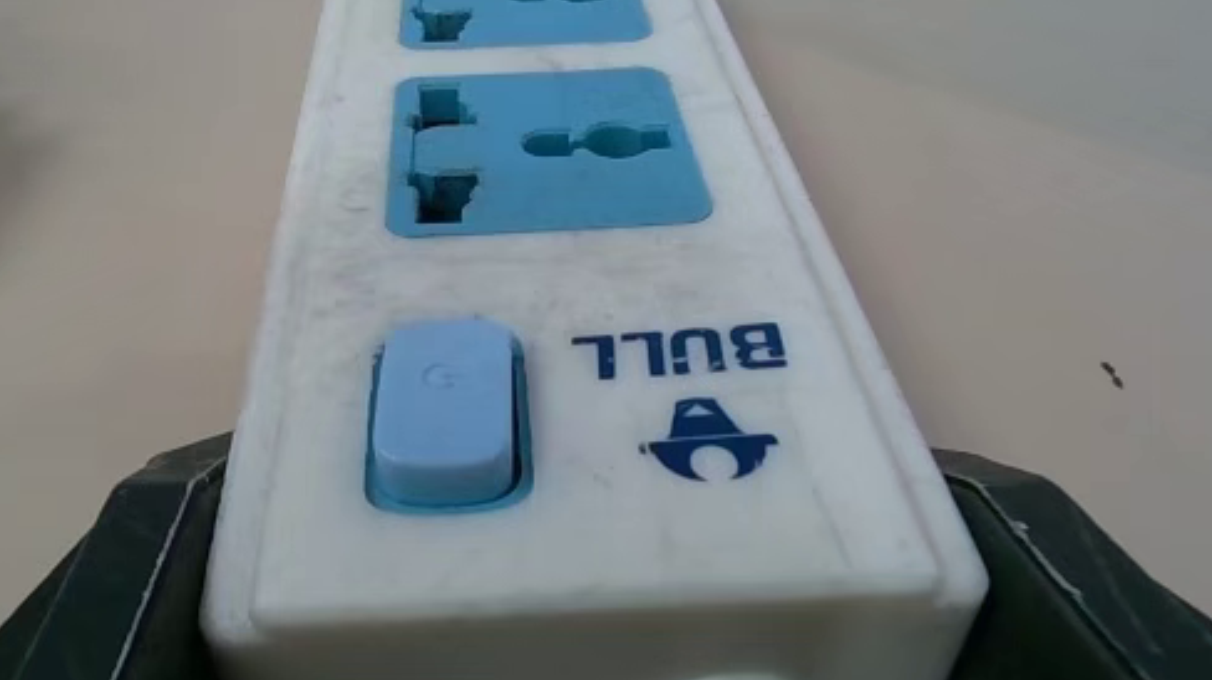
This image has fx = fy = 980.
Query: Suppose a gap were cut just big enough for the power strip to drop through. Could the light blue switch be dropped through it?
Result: yes
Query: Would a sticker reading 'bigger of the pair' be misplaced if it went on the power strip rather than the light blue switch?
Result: no
